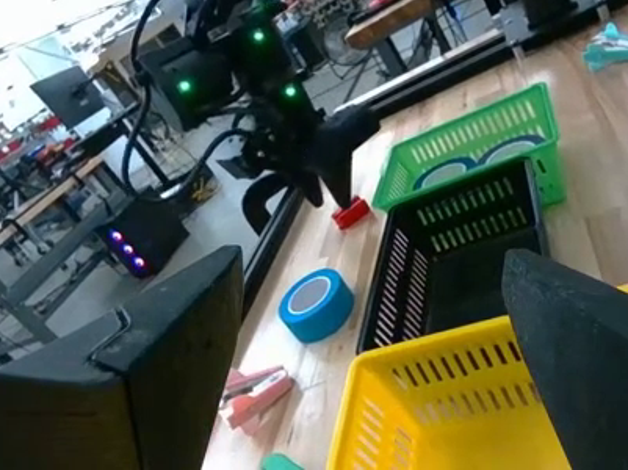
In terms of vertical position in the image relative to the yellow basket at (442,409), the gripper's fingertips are further up.
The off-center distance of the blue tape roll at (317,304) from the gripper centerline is 2.4 cm left.
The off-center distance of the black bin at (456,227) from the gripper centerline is 8.5 cm right.
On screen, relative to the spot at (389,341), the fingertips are higher.
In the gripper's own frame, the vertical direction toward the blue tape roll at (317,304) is down.
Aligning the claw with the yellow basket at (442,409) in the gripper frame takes 4.9 cm right and 14.8 cm down.
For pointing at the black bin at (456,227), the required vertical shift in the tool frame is down.
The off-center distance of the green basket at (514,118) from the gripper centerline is 15.1 cm right.
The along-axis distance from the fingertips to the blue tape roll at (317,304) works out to 25.7 cm.
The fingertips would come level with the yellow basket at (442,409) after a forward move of 12.1 cm.
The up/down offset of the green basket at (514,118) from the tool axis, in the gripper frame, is 3.7 cm down.
